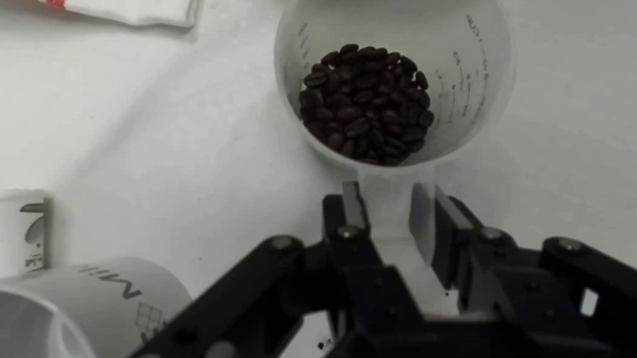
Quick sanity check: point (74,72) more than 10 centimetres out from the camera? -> yep
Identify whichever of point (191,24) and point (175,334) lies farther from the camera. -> point (191,24)
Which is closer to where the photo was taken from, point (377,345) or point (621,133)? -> point (377,345)
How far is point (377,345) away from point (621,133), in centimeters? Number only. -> 22.0
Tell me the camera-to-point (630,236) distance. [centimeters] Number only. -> 23.0
